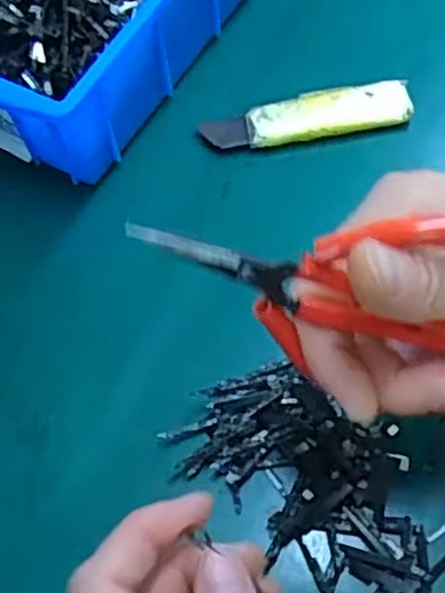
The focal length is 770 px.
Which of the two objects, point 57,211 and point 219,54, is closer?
point 57,211

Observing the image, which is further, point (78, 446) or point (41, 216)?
point (41, 216)

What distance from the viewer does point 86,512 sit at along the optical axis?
316 millimetres

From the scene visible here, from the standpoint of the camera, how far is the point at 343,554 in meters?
0.290

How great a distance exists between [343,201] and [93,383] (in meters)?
0.152

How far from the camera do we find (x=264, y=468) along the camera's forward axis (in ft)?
1.005

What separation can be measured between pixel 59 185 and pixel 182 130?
0.222 feet

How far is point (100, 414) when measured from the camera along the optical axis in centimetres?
33.3

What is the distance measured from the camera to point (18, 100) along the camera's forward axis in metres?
0.329

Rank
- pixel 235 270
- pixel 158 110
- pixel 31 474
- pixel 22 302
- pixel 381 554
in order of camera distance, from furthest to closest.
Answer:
pixel 158 110 → pixel 22 302 → pixel 31 474 → pixel 381 554 → pixel 235 270

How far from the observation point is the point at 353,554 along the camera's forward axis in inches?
11.37

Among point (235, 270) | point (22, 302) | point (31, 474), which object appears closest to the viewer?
point (235, 270)

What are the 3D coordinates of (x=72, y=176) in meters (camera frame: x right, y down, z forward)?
(-0.072, -0.058, 0.377)

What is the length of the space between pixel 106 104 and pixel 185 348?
0.116 metres

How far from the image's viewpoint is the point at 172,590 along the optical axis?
0.766 ft

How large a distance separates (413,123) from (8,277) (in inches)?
8.39

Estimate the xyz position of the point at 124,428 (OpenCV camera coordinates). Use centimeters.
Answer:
(-4.2, 5.6, 32.8)

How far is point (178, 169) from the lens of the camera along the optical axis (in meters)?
0.384

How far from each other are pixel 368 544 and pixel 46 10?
0.941ft

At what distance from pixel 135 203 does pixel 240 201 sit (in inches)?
2.02

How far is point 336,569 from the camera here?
11.31 inches

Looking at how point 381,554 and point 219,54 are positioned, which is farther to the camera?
point 219,54

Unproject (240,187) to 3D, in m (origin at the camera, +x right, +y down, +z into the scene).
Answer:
(0.009, -0.054, 0.383)
